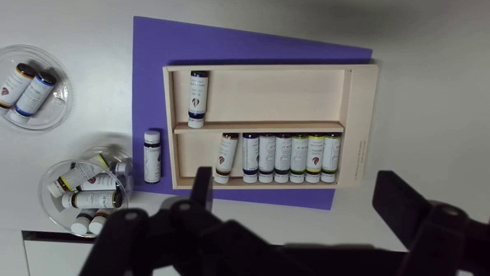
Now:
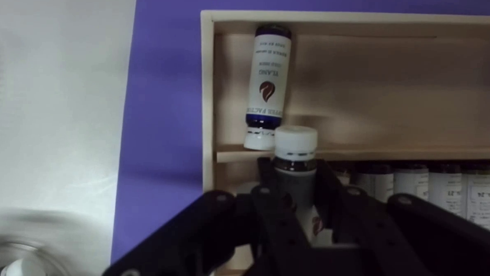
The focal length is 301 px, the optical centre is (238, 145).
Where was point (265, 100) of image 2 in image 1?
[195, 106]
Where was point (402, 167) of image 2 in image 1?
[262, 135]
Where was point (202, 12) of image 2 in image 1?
[163, 67]
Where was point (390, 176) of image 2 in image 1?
[255, 139]
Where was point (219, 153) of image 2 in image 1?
[175, 130]
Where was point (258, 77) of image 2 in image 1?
[191, 95]
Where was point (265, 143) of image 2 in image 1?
[197, 125]
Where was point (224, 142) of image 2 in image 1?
[180, 122]
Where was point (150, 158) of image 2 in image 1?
[146, 128]
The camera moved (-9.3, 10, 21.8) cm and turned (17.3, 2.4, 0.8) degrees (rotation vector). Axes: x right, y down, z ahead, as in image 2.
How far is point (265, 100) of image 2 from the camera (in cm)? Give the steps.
Same point in image 1: (195, 106)
Lens distortion: small
Corrected for the turn = (195, 106) rotated by (-17.3, -2.4, -0.8) degrees = (182, 198)
Shift in y = 198 - 100 = 98 px
Pixels from centre = 198 - 145 = 53 px
Depth = (focal length * move down - pixels from centre * move ahead) / shift = (301 * 10 - 53 * 21.8) / 98 = (3010 - 1155.4) / 98 = 1854.6 / 98 = 18.9 cm
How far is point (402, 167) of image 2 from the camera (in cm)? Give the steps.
Same point in image 1: (262, 135)
Lens distortion: small
Corrected for the turn = (262, 135) rotated by (-17.3, -2.4, -0.8) degrees = (250, 228)
Shift in x = 250 - 402 = -152 px
Pixels from centre = 250 - 238 = 12 px
Depth = (focal length * move right - pixels from centre * move ahead) / shift = (301 * (-9.3) - 12 * 21.8) / (-152) = (-2799.3 - 261.6) / (-152) = -3060.9 / (-152) = 20.1 cm
